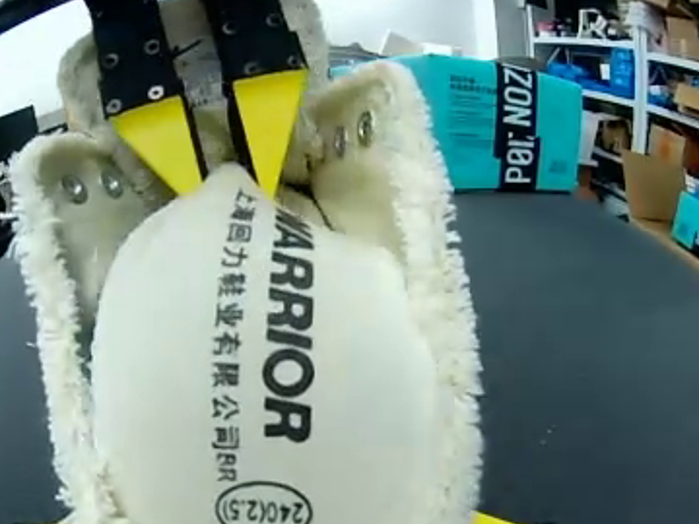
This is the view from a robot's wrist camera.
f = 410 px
(1) Pick the farther one: the spot at (x=218, y=243) or the spot at (x=546, y=206).
a: the spot at (x=218, y=243)
b: the spot at (x=546, y=206)
Solution: b
(2) Need depth of the spot at (x=507, y=99) from the camera.
a: 15.5 inches
b: 6.5 inches
c: 10.1 inches
d: 4.3 inches
Solution: a
(3) I need to know which of the insole at (x=253, y=422) and the spot at (x=103, y=98) is farther from the camera.
a: the spot at (x=103, y=98)
b: the insole at (x=253, y=422)
Solution: a
